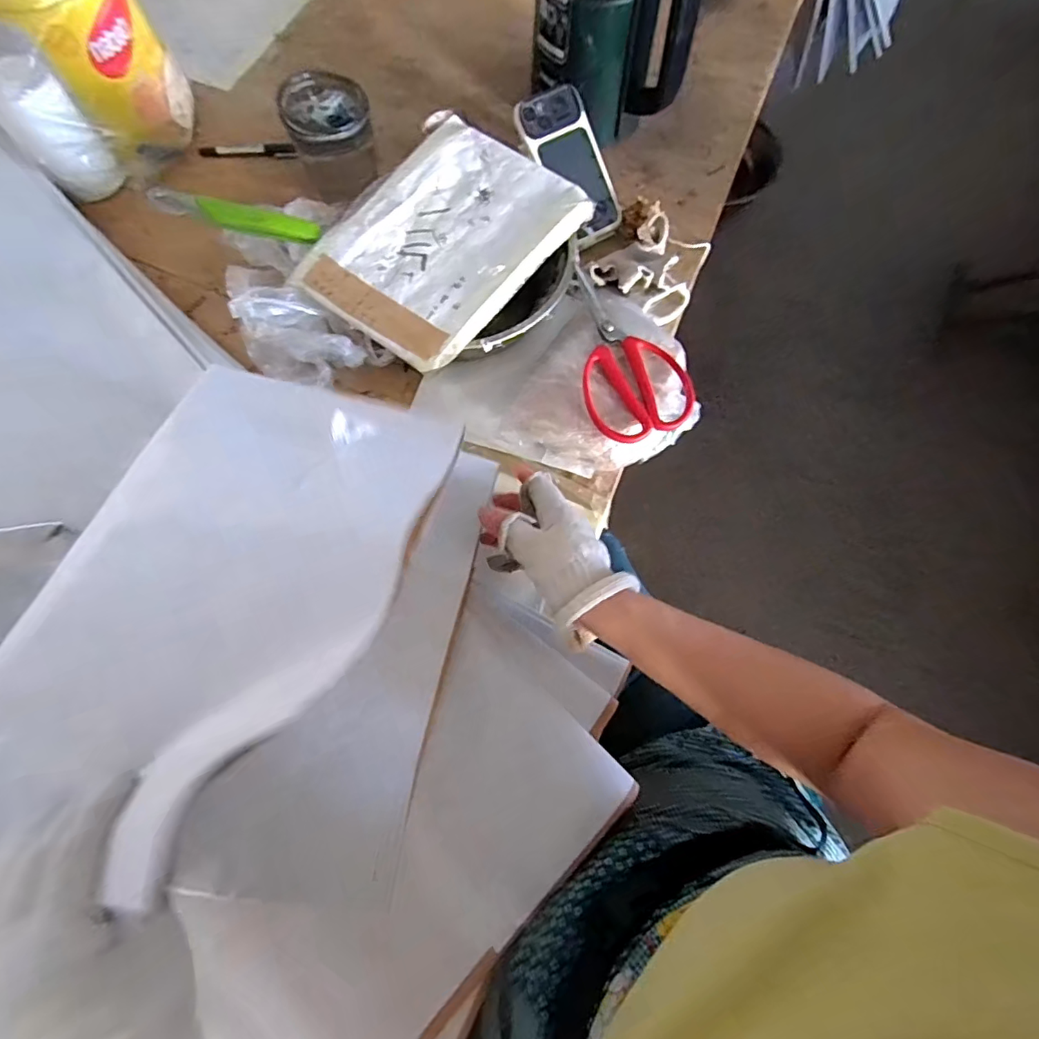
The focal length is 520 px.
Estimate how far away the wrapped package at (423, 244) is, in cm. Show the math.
Edges: (527, 157), (357, 330)
True size parallel to the image plane ≈ 22.7 cm
Size in pixels = √((527 - 357)² + (330 - 157)²) = 243 px
Distance = focal length × true size / size in pixels = 520 × 22.7 / 243 = 48.6 cm
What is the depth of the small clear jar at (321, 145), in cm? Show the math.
Edges: (300, 72), (357, 196)
True size parallel to the image plane ≈ 14.4 cm
Size in pixels = √((357 - 300)² + (196 - 72)²) = 136 px
Distance = focal length × true size / size in pixels = 520 × 14.4 / 136 = 55.1 cm
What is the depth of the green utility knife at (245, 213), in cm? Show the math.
Edges: (149, 199), (321, 231)
True size parallel to the image plane ≈ 15.3 cm
Size in pixels = √((321 - 149)² + (231 - 199)²) = 175 px
Distance = focal length × true size / size in pixels = 520 × 15.3 / 175 = 45.5 cm
